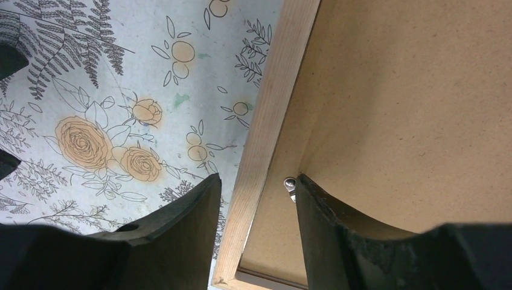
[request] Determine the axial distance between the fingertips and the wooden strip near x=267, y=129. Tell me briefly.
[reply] To be level with the wooden strip near x=267, y=129, the gripper must still advance 9 mm.
